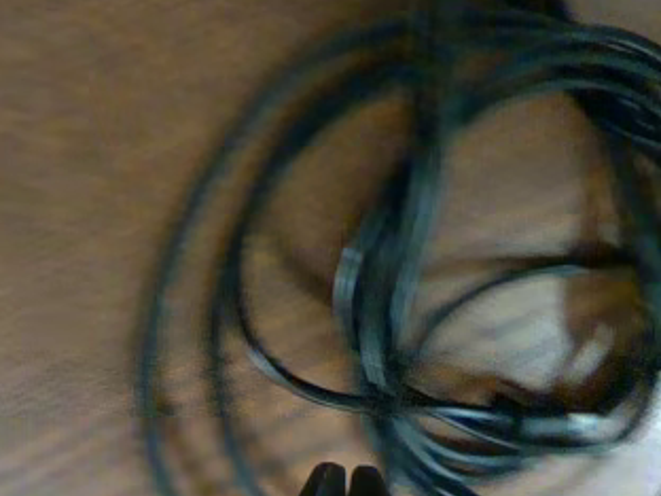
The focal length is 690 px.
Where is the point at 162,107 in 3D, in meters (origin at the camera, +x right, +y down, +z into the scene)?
(-0.034, -0.029, 0.142)

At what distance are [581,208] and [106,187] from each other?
0.11 meters

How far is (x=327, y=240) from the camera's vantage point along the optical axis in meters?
0.15

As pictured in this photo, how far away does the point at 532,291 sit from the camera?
0.17m

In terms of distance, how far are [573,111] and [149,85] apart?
0.318ft

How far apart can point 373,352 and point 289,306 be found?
0.02m

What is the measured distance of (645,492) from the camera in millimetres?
186

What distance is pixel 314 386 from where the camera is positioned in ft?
0.52

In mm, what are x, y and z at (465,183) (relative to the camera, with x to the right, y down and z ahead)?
(31, -15, 159)

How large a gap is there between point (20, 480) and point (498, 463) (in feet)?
0.36

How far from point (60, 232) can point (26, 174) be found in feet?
0.04

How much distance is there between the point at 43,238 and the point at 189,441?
0.05 metres

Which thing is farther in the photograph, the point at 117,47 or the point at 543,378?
the point at 543,378

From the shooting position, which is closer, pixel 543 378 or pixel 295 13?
pixel 295 13

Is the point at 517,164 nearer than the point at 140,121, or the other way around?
the point at 140,121

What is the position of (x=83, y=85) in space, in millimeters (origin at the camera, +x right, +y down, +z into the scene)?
(-49, -32, 138)

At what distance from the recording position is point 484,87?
150 mm

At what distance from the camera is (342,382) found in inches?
6.31

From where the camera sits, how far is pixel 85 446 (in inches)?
5.89

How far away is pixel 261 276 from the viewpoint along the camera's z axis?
152 mm

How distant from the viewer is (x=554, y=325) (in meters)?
0.17
